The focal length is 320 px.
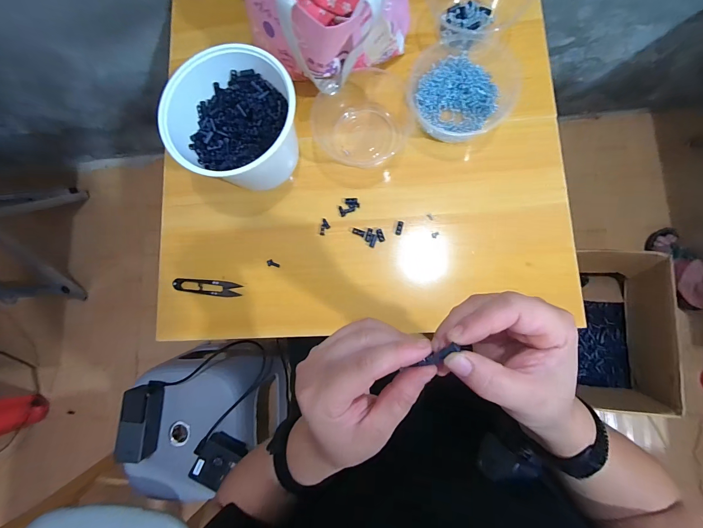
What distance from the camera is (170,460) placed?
621 millimetres

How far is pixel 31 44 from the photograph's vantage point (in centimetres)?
63.6

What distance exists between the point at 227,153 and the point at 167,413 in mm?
536

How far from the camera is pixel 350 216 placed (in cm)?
46.2

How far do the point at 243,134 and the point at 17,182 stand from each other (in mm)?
1200

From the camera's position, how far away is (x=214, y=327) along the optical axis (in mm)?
452

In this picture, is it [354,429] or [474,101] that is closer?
[354,429]

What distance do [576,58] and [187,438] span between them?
3.888 ft

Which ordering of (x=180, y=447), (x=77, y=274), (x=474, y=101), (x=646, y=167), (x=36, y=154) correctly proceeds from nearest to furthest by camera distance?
(x=474, y=101) → (x=180, y=447) → (x=646, y=167) → (x=77, y=274) → (x=36, y=154)

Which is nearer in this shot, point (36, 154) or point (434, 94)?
point (434, 94)

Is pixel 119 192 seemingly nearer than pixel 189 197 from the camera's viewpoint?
No

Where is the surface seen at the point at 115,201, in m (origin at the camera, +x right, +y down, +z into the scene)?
(-0.806, -0.214, 1.082)

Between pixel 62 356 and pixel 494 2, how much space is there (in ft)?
4.524

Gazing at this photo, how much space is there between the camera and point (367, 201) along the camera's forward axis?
0.464m

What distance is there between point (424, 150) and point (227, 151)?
0.282m

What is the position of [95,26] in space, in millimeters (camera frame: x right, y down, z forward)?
(-488, -452, 604)

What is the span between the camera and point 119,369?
39.67 inches

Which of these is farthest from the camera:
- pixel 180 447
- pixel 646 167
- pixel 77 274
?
pixel 77 274

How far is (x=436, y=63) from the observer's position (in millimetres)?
448

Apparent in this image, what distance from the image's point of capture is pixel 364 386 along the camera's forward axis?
185 mm

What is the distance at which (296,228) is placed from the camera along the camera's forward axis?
0.466 metres

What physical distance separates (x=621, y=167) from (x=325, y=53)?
960 mm

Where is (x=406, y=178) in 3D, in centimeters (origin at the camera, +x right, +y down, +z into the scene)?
(8.1, -12.6, 46.8)
